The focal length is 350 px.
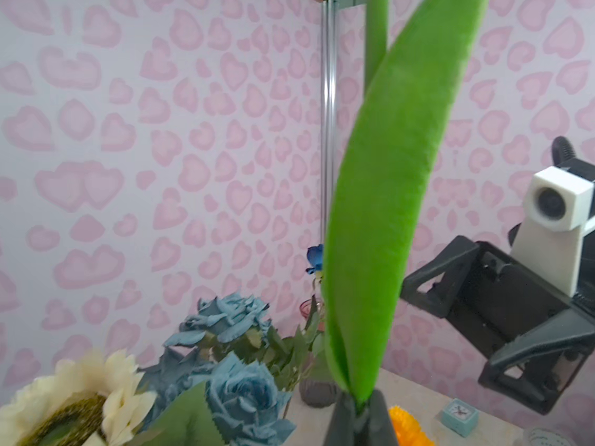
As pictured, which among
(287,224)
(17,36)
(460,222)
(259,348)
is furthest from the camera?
(287,224)

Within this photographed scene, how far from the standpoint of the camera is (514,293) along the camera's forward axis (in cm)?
24.0

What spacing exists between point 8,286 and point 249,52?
599mm

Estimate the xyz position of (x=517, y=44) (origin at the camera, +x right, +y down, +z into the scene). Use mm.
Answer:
(472, -361, 679)

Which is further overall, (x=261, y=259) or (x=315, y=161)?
(x=315, y=161)

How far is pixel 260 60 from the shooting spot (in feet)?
2.833

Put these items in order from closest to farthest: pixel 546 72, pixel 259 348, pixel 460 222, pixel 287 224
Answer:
pixel 259 348, pixel 546 72, pixel 460 222, pixel 287 224

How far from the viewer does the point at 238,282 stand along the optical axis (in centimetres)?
89.2

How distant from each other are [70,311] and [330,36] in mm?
832

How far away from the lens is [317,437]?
29.92 inches

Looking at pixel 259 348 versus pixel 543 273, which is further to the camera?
pixel 259 348

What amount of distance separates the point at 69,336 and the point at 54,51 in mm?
422

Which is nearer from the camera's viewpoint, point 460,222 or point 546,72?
point 546,72

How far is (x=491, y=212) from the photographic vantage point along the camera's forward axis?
0.767 meters

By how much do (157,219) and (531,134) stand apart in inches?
31.01

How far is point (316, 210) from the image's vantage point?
1.057 meters

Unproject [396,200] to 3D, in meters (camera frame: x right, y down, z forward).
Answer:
(0.021, -0.004, 0.071)

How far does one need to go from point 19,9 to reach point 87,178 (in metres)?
0.238

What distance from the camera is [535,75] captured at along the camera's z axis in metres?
0.663

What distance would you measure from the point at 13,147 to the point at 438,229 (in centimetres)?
82.2

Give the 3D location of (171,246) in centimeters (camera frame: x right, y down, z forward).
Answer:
(-24.4, 4.2, 76.8)

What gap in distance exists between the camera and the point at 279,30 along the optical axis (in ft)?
2.910

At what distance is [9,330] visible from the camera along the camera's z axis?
60.6cm
